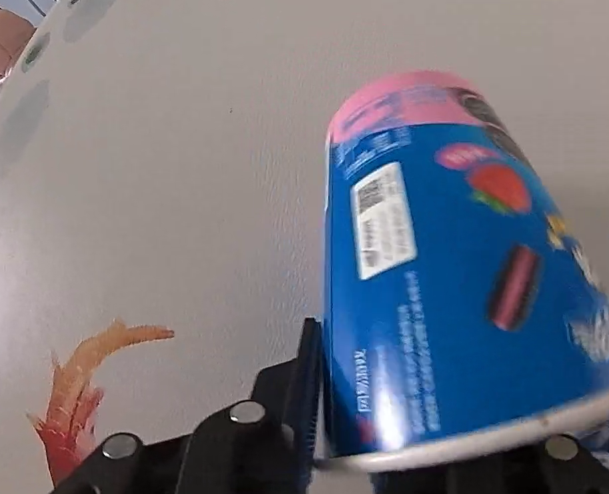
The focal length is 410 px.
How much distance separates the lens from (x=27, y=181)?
0.208 metres

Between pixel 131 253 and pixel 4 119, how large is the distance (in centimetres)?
17.4

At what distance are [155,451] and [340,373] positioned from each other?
42mm

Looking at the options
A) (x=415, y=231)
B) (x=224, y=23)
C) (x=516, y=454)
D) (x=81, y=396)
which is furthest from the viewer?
(x=224, y=23)

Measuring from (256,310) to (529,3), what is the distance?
25.1 centimetres

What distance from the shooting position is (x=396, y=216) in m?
0.089

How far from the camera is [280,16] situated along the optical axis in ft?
0.711

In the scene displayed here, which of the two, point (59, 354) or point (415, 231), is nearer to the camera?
point (415, 231)

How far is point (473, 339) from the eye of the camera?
0.068 meters

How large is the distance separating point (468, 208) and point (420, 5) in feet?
0.621

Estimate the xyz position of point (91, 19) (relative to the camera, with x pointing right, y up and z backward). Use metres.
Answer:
(-0.167, 0.170, -0.247)

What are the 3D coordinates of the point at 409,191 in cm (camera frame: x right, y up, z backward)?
(2.4, 1.3, -9.0)

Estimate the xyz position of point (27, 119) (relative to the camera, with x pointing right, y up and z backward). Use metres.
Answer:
(-0.192, 0.085, -0.225)

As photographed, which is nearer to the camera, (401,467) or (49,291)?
(401,467)

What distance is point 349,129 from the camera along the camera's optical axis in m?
0.116

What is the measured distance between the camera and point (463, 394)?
0.205 ft

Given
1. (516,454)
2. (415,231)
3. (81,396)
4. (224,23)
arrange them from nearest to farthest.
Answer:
(516,454)
(415,231)
(81,396)
(224,23)

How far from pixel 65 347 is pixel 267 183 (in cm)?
13.0

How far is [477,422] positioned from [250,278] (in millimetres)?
126

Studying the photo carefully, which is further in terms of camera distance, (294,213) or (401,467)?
(294,213)

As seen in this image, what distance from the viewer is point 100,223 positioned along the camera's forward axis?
0.191 m

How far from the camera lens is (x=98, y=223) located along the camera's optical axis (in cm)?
19.2

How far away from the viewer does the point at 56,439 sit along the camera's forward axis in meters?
0.163
